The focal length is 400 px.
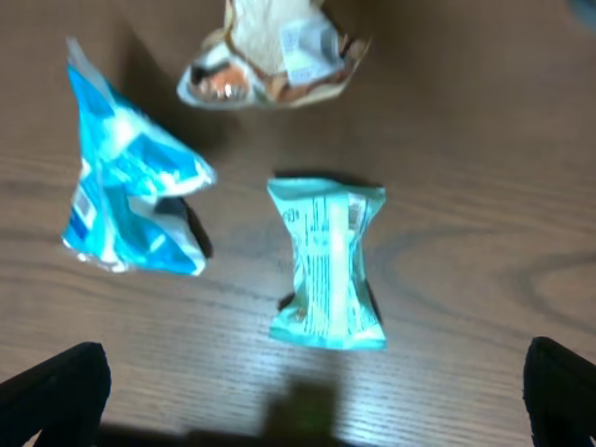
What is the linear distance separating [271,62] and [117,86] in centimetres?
12.8

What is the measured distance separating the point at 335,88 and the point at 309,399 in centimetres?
24.0

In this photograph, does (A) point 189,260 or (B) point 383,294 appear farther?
(B) point 383,294

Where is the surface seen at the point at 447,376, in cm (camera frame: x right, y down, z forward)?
(2.9, 2.9, 7.7)

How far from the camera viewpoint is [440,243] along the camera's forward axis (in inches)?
12.16

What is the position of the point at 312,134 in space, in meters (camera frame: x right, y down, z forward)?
(0.011, -0.068, 0.310)

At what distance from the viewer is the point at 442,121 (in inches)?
11.99

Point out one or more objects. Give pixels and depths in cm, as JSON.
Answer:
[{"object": "teal packet", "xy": [327, 262], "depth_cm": 27.6}]

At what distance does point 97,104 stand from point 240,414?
25.2cm

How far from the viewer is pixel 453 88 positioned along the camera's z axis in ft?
0.994

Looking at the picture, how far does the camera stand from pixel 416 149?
30.6 cm

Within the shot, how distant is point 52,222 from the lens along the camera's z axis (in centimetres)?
32.4

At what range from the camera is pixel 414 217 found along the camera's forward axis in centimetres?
30.9

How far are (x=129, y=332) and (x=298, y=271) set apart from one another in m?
0.152

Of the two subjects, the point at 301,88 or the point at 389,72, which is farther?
the point at 389,72

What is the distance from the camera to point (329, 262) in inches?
10.86

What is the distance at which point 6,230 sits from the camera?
326 mm

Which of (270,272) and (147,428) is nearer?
(147,428)
